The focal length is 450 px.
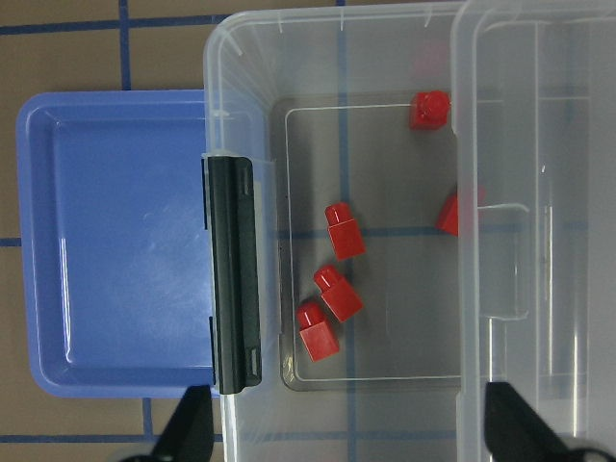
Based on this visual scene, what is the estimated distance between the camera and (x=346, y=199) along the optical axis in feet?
1.62

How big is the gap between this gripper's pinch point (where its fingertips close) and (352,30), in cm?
27.3

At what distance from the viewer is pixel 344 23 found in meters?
0.32

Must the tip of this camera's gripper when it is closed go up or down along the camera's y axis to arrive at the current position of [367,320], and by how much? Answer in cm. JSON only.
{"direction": "down", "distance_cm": 4.4}

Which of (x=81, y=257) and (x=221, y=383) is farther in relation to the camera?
(x=81, y=257)

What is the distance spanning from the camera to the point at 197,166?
49.6 cm

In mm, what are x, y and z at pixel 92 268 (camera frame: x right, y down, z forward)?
(-251, 43, 509)

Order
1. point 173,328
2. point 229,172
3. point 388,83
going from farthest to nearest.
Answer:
point 173,328, point 388,83, point 229,172

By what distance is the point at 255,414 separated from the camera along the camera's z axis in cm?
41.0

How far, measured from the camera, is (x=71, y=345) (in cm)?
51.8

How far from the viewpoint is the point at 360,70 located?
0.42 meters

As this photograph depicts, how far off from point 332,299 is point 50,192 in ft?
1.11

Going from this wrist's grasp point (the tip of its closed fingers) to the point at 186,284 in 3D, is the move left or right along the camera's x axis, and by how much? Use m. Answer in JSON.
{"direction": "left", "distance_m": 0.155}

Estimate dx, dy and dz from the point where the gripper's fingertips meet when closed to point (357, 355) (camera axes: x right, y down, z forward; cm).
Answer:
(4.0, 8.4, 34.6)

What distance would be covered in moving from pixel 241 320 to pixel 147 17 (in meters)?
0.36

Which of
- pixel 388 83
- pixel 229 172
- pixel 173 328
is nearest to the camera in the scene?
pixel 229 172

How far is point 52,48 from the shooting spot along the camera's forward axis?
1.616 feet

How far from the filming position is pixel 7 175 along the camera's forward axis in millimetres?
503

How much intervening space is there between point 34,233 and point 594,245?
0.59 metres

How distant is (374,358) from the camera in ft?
1.66

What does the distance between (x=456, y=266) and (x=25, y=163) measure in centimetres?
48.4

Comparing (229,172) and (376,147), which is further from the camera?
(376,147)

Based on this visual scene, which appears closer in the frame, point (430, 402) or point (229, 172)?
point (229, 172)

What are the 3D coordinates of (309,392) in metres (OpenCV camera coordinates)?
(-0.003, 0.186, 0.512)

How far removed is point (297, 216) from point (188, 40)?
22.6 centimetres

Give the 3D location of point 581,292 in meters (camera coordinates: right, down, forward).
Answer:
(0.282, 0.065, 0.464)

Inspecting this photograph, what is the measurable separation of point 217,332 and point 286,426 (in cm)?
25.3
